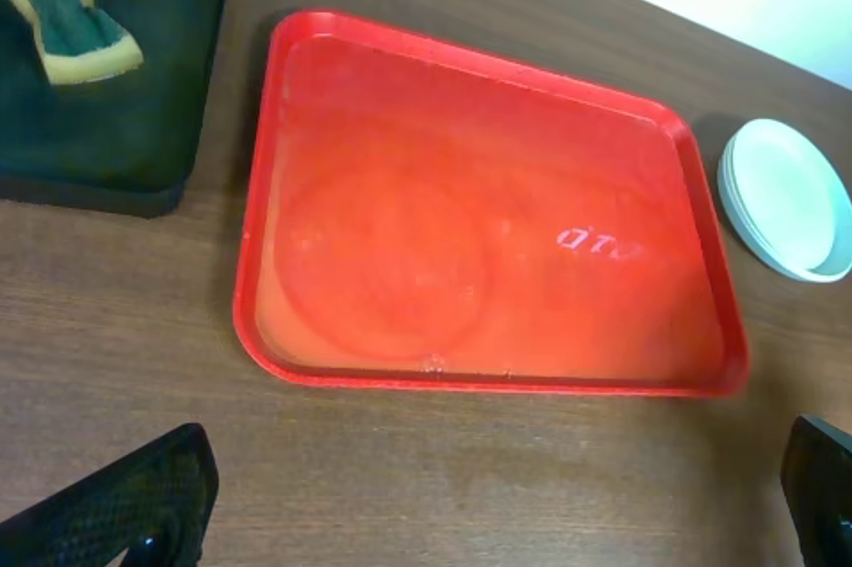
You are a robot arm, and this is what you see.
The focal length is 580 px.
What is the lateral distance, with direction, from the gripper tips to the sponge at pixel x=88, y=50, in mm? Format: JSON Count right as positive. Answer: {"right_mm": -256}
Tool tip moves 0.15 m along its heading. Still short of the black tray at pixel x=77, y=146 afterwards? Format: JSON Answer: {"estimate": true}
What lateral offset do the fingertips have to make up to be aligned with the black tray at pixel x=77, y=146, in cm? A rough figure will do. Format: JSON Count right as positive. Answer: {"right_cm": -26}
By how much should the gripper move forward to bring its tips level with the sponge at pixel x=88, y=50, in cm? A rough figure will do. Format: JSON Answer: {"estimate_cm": 30}
